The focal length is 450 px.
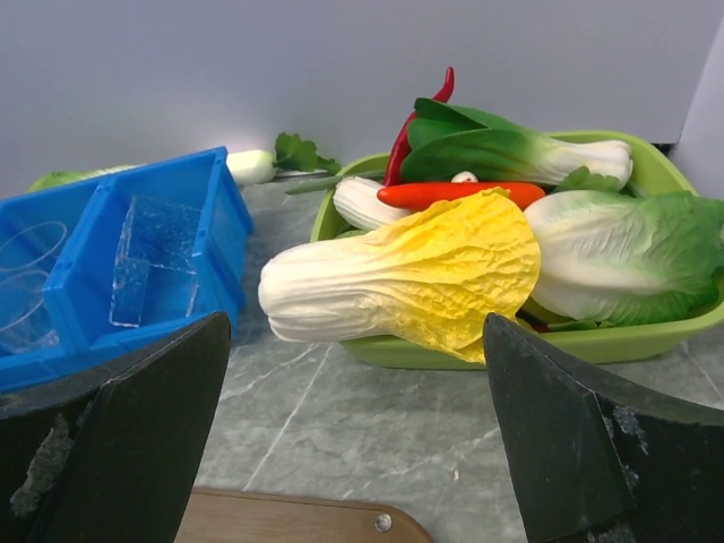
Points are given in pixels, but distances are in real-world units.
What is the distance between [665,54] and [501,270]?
17.78 inches

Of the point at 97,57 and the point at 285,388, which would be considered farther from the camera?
the point at 97,57

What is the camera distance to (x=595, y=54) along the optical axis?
0.532 metres

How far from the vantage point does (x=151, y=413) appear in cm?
9.7

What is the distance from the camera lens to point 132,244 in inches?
21.71

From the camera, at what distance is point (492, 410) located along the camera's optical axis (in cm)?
38.0

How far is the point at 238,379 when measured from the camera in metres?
0.449

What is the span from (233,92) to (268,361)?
398 mm

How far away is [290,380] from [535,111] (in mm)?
467

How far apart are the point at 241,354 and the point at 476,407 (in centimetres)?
24.6

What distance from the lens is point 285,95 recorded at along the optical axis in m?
0.626

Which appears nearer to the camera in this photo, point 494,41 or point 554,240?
point 554,240

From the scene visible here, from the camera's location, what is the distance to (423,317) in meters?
0.295

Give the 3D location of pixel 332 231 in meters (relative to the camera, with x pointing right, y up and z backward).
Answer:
(-0.042, 0.041, -0.488)

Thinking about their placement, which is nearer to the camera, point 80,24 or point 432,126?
point 432,126

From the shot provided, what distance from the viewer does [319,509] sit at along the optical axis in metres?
0.324

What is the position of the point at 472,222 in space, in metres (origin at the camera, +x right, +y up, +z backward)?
(0.065, 0.030, -0.282)
